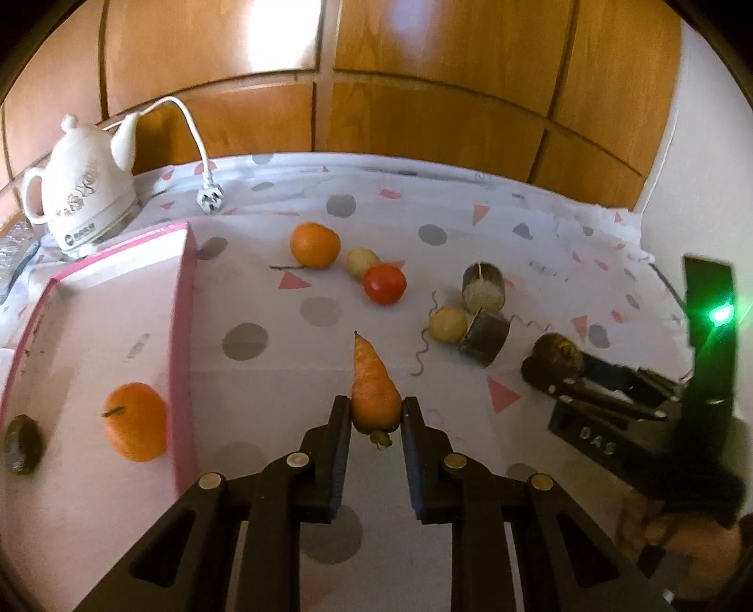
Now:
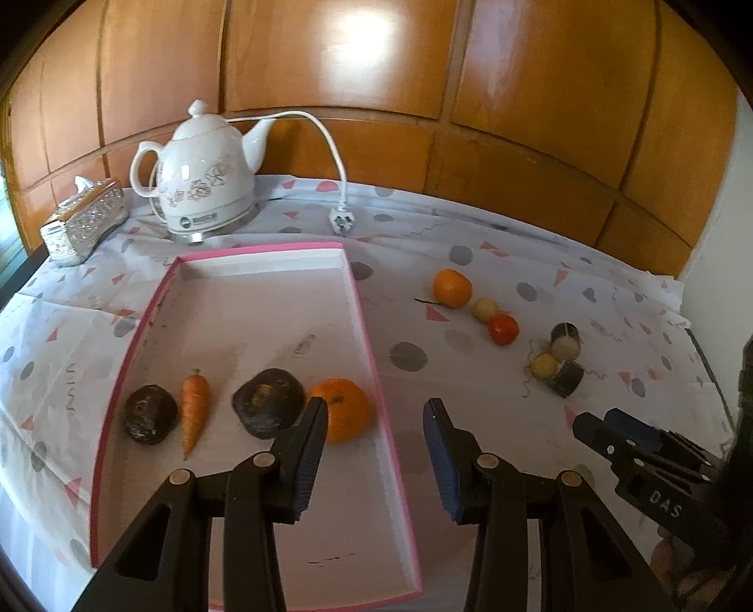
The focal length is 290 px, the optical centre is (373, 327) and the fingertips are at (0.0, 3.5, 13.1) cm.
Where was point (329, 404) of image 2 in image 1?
[107, 417]
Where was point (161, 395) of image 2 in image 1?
[23, 424]
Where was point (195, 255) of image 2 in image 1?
[64, 272]
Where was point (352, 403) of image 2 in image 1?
[131, 413]
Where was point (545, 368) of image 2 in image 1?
[447, 327]
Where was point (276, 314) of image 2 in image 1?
[121, 317]
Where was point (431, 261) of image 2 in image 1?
[298, 219]
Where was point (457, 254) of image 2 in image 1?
[336, 205]
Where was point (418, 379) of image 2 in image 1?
[248, 369]
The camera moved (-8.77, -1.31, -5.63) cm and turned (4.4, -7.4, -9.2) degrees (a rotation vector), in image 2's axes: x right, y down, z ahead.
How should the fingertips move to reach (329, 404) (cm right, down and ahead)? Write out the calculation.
Same point in image 1: (107, 417)
Lens distortion: too large to triangulate
Depth by eye ≈ 15.4 cm
Right of the camera = (x − centre x) × depth ÷ focal length = (329 − 373) × 15.4 ÷ 290 = -2.3 cm
Down from the camera = (y − centre y) × depth ÷ focal length = (404 − 327) × 15.4 ÷ 290 = 4.1 cm
From the fingertips = (right, down, depth) − fingertips = (-2.3, 4.1, 15.4) − (0.0, 3.5, 13.1) = (-2.3, 0.6, 2.3) cm
Between the fingers? no
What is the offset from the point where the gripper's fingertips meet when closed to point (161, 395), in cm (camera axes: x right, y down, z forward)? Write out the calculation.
Same point in image 1: (23, 424)
Lens distortion: too large to triangulate
Depth by eye ≈ 15.2 cm
Right of the camera ≈ -14.3 cm
Down from the camera ≈ 4.5 cm
From the fingertips = (right, down, depth) − fingertips = (-14.3, 4.5, 15.2) − (0.0, 3.5, 13.1) = (-14.3, 1.0, 2.1) cm
Between the fingers? no
